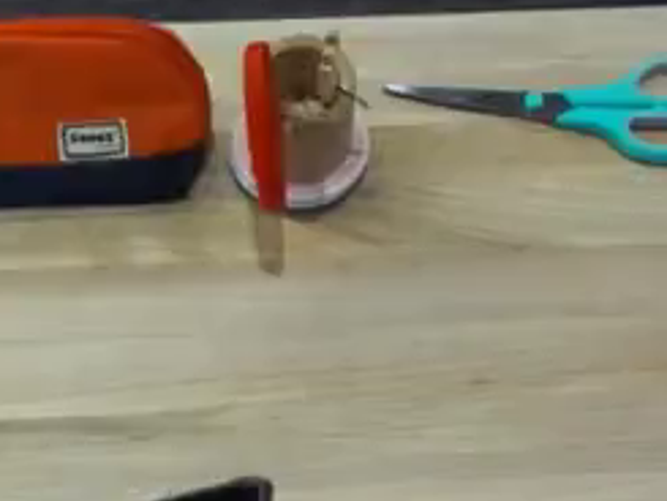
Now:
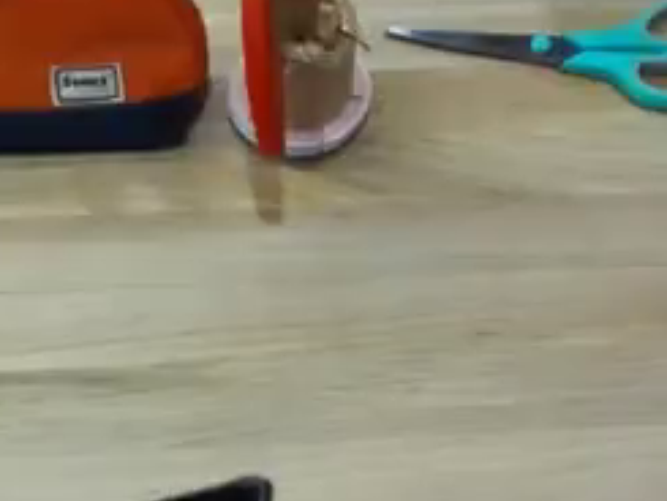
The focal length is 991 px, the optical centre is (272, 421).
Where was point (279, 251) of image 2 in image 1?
[281, 301]
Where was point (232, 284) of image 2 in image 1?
[235, 333]
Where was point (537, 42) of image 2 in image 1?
[531, 98]
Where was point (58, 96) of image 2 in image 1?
[65, 151]
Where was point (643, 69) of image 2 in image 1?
[635, 124]
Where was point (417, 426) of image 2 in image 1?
[417, 472]
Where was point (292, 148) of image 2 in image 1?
[293, 201]
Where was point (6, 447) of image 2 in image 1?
[11, 494]
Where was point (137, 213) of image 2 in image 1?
[141, 264]
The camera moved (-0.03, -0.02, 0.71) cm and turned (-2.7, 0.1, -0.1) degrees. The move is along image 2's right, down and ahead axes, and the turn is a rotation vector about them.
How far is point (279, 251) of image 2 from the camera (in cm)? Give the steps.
In image 1: (281, 301)
Lens distortion: small
With the camera's turn undone = (281, 301) rotated by (2.7, -0.1, 0.1) degrees = (280, 253)
Shift in y = 253 - 251 = 2 px, too small to triangulate
Depth by eye ≈ 54.0 cm
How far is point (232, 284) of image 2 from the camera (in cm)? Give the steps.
In image 1: (235, 333)
Lens distortion: small
With the camera's turn undone = (235, 333) rotated by (2.7, -0.1, 0.1) degrees = (233, 286)
Shift in y = 286 - 284 = 2 px, too small to triangulate
Depth by eye ≈ 53.3 cm
